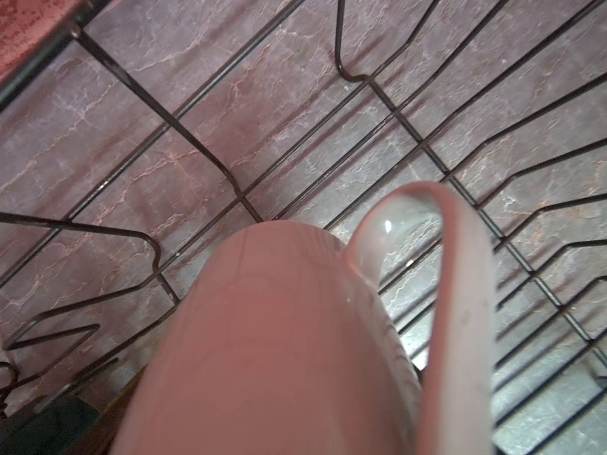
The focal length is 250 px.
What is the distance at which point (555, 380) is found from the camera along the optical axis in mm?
195

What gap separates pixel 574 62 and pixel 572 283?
0.471 feet

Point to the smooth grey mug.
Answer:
(271,334)

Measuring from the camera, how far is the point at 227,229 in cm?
18.8

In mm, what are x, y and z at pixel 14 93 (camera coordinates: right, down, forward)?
(-93, -41, 73)

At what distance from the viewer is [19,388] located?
7.14 inches

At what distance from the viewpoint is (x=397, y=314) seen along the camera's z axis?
191 millimetres

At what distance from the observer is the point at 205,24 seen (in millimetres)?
188

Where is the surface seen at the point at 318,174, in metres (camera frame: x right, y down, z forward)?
(0.010, -0.037, 0.190)

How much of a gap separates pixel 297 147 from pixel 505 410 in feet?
0.733

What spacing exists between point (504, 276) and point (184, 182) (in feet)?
0.786

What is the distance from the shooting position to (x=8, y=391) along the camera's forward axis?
0.180 m

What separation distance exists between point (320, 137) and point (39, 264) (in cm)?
23.8

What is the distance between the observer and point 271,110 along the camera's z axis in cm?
18.9

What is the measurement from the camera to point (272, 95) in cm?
18.9
